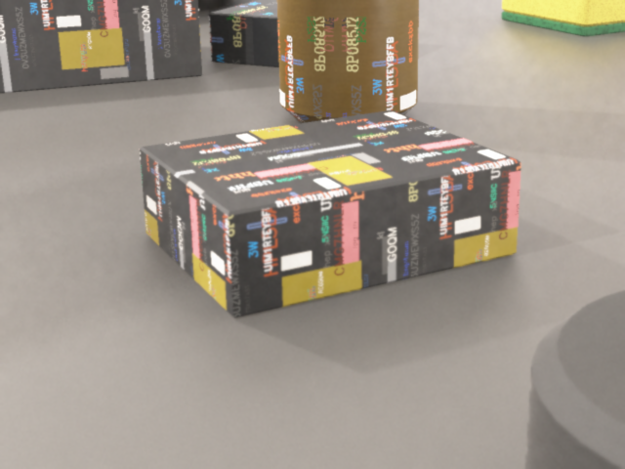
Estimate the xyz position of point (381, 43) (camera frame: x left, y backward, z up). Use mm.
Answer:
(-29, -431, 81)

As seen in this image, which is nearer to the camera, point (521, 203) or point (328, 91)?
point (521, 203)

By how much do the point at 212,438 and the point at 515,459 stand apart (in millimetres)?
62

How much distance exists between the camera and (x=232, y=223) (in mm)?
257

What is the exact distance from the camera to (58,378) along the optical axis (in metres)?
0.238

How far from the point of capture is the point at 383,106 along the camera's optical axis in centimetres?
44.1

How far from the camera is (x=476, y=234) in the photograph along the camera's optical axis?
295 mm

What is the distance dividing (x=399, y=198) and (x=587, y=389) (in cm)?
12.6

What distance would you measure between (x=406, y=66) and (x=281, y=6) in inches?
2.37

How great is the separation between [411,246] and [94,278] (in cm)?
9.1

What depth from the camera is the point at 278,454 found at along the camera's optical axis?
206 mm

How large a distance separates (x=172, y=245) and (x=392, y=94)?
171 mm

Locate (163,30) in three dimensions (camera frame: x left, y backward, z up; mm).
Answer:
(79, -543, 108)

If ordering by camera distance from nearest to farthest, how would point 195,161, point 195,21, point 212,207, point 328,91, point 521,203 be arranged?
point 212,207 → point 195,161 → point 521,203 → point 328,91 → point 195,21

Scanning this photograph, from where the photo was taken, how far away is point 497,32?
0.669 m

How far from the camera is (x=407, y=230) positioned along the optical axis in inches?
11.14

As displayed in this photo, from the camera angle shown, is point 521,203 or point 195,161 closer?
point 195,161

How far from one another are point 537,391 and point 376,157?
0.142m

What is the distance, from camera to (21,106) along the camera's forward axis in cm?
50.0

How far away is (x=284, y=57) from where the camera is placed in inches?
17.66

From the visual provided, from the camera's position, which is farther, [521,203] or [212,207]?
[521,203]

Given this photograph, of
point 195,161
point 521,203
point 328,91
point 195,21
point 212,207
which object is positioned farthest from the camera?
point 195,21

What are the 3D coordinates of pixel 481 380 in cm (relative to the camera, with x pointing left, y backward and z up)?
(-3.9, -23.3, -3.3)
